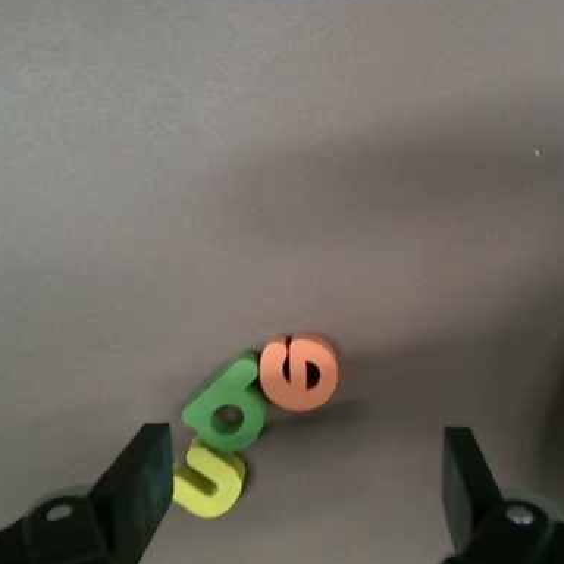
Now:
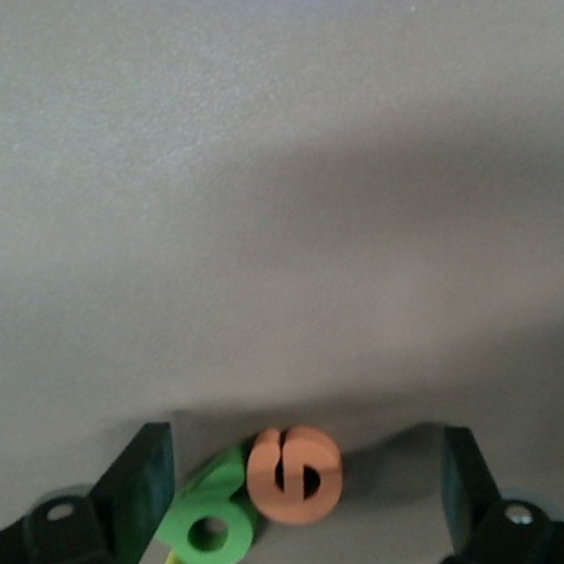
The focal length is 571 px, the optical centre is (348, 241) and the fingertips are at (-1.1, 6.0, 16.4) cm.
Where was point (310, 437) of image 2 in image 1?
[311, 340]
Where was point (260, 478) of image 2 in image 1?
[271, 372]
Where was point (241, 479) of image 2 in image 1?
[255, 373]
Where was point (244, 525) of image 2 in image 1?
[257, 411]
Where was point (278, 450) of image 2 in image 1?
[285, 349]
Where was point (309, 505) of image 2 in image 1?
[311, 394]
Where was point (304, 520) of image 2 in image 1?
[307, 407]
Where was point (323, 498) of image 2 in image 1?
[323, 388]
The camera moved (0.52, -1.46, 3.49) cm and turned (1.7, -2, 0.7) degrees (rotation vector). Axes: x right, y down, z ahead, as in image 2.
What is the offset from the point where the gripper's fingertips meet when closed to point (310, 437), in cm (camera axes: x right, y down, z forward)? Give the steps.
Same point in image 1: (311, 340)
Lens distortion: small
With the camera's turn undone = (311, 340) rotated by (-1.7, 2, -0.7) degrees = (332, 358)
Parallax in y = 358 - 437 = -79 px
Pixels from centre = 358 - 241 = 117 px
Depth = (focal length × move down - pixels from centre × move ahead) / parallax = (571 × (-1.46) - 117 × 3.49) / (-79) = (-833.66 - 408.33) / (-79) = -1241.99 / (-79) = 15.7 cm
Right of the camera = (x - centre x) × depth / focal length = (310 - 348) × 15.7 / 571 = -1.0 cm
Down from the camera = (y - centre y) × depth / focal length = (437 - 241) × 15.7 / 571 = 5.4 cm
Offset = (right, down, depth) - fingertips = (-1.0, 5.4, 15.7) - (-1.1, 6.0, 16.4) = (0.1, -0.6, -0.7) cm
Between the fingers? yes
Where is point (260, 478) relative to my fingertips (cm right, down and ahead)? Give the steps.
Same point in image 1: (271, 372)
Lens distortion: small
With the camera's turn undone = (271, 372) rotated by (-1.7, 2, -0.7) degrees = (292, 390)
Parallax in y = 390 - 478 = -88 px
Pixels from centre = 390 - 241 = 149 px
Depth = (focal length × move down - pixels from centre × move ahead) / parallax = (571 × (-1.46) - 149 × 3.49) / (-88) = (-833.66 - 520.01) / (-88) = -1353.67 / (-88) = 15.4 cm
Right of the camera = (x - centre x) × depth / focal length = (260 - 348) × 15.4 / 571 = -2.4 cm
Down from the camera = (y - centre y) × depth / focal length = (478 - 241) × 15.4 / 571 = 6.4 cm
Offset = (right, down, depth) - fingertips = (-2.4, 6.4, 15.4) - (-1.1, 6.0, 16.4) = (-1.3, 0.4, -1.0) cm
Between the fingers? yes
